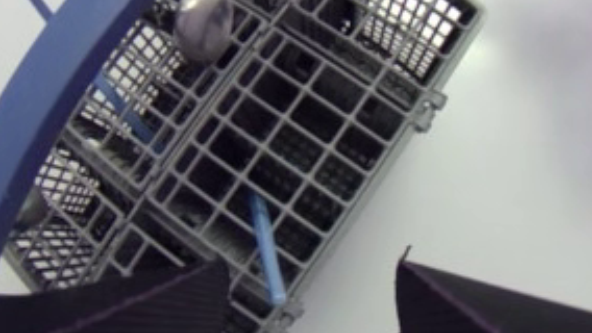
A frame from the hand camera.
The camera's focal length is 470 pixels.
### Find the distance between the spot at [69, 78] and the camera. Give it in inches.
roughly 3.6 in

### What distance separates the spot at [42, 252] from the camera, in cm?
roughly 19.0 cm

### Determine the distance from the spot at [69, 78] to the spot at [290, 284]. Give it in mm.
roughly 119 mm

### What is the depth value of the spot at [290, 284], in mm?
roughly 180 mm

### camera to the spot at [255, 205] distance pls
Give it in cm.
roughly 18.4 cm

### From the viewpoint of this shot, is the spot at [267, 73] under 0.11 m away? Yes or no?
no

